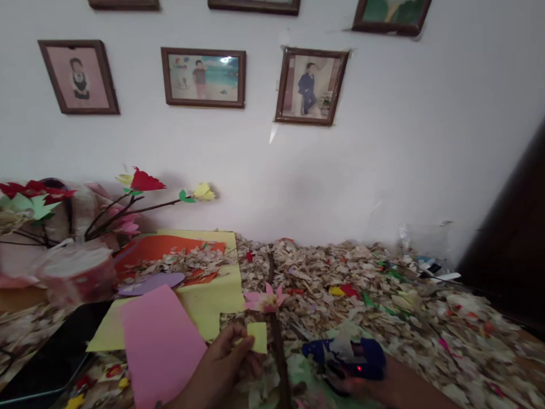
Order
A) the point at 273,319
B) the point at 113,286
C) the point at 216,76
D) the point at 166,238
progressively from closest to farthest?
the point at 273,319 → the point at 113,286 → the point at 216,76 → the point at 166,238

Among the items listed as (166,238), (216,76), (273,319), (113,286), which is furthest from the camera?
(166,238)

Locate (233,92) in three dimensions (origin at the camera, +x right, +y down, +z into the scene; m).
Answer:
(-0.099, -0.370, 0.449)

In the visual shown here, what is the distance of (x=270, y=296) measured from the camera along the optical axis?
15.25 inches

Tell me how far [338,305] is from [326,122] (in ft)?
1.932

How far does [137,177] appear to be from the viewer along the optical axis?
41.3cm

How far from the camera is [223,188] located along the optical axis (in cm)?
56.8

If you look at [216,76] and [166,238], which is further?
[166,238]

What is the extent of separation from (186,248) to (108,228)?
21.1 centimetres

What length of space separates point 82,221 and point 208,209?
0.301 metres

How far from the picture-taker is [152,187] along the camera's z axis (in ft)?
1.405

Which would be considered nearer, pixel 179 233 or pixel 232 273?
pixel 232 273

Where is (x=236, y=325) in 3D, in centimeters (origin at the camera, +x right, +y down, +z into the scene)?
(-5.6, 24.7, 28.2)

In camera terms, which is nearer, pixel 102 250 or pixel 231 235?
pixel 102 250

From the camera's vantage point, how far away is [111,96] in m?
0.438

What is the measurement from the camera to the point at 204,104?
1.528 ft

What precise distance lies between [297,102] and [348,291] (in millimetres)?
628

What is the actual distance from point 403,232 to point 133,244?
853mm

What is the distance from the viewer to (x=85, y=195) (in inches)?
16.80

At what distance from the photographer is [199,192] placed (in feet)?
1.669

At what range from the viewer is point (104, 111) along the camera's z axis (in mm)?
446

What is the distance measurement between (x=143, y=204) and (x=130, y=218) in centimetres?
9.3

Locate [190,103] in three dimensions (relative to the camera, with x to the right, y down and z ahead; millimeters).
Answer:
(-215, -350, 463)
